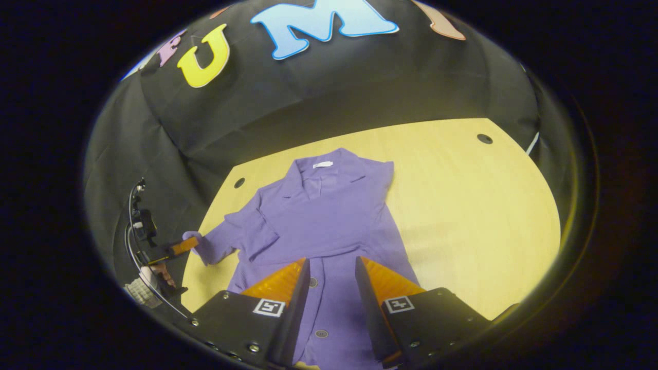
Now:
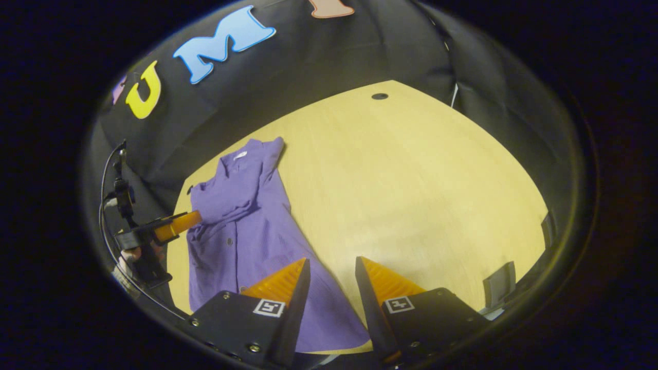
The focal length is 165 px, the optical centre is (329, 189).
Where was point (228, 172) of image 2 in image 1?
[304, 181]
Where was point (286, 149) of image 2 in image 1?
[393, 177]
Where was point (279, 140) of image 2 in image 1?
[390, 165]
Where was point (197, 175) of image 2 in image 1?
[252, 167]
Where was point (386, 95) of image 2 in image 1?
[490, 139]
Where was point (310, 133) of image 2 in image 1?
[423, 164]
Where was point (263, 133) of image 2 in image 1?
[352, 142]
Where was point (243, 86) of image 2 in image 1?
[344, 79]
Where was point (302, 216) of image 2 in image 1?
[423, 274]
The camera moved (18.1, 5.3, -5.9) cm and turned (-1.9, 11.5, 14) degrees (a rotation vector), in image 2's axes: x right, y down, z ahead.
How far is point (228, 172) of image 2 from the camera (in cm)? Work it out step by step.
Same point in image 1: (304, 181)
Lens distortion: too large to triangulate
Estimated depth ≈ 48.2 cm
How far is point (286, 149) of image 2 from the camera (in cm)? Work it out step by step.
Same point in image 1: (393, 177)
Lens distortion: too large to triangulate
Estimated depth ≈ 43.2 cm
